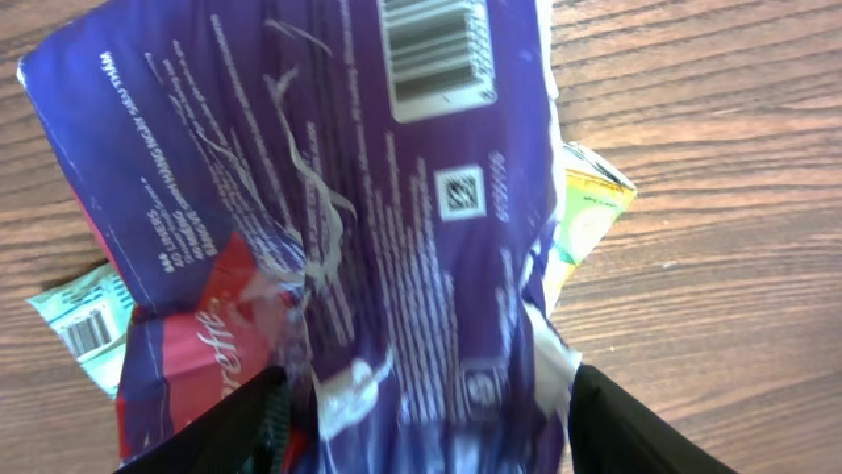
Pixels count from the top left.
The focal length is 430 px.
**Question:** If the picture stays fixed, which way must the frame move to put the teal packet at (86,307) in the centre, right or left?
**Answer:** left

**Question:** Ranking the objects by how close they appear to the image's bottom edge, closest first, does the purple packet at (375,191) rank above the barcode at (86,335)?
**Answer:** no

**Question:** Towing the barcode and the purple packet at (375,191) away from the lens together, is the barcode the trailing one?
**Answer:** no

**Question:** Would the barcode survive a crop that discards the left half of the image?
**Answer:** no

**Question:** From the camera's view, which way should the gripper move to get away from the teal packet at (86,307): right or left?
**Answer:** right

**Question:** Packing a shelf left to right in the order shown in the photo, does the purple packet at (375,191) go in before or after the barcode?
**Answer:** after

